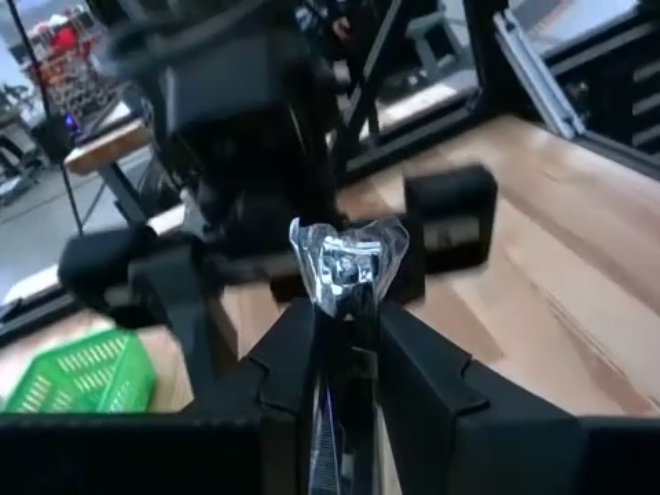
<question>From this vantage point, how far off is the spot at [510, 307]?</question>
<answer>Approximately 32.0 centimetres</answer>
<question>Give an estimate of the distance between the point near [343, 264] and the spot at [629, 245].</question>
<answer>Approximately 30.7 centimetres</answer>
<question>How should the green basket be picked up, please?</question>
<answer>Grip it gently by its rim and keep it level while lifting.</answer>
<question>I need to know which of the point near [343, 264] and the spot at [244, 191] is farther from the camera.</question>
<answer>The spot at [244, 191]</answer>
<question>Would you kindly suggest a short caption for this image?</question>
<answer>Robot gripper holding a plastic-wrapped item</answer>
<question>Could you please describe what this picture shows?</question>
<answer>A black gripper holds a small item in clear plastic above a wooden surface, with blurry black robotic equipment behind it and a green basket at the lower left.</answer>
